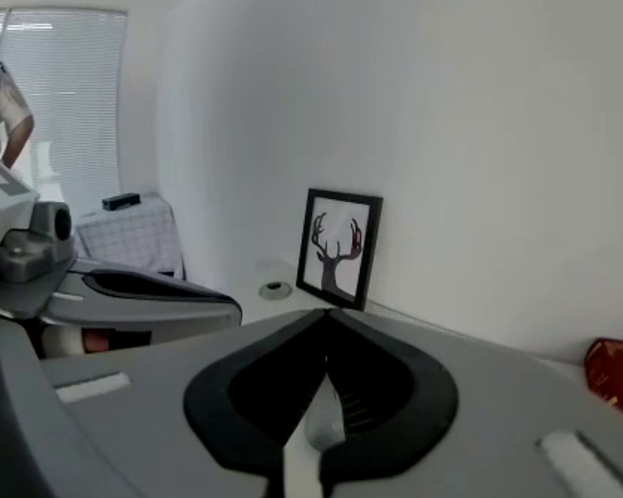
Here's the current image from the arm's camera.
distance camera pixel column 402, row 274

~35.9 cm

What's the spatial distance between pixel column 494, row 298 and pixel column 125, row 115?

~235.3 cm

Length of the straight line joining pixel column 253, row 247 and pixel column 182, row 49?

~109.9 cm

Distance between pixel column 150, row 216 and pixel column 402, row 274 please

~154.8 cm

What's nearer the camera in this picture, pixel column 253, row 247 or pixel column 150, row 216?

pixel column 253, row 247

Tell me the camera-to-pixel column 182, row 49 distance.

~77.9 cm

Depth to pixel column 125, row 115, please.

~133.3 cm

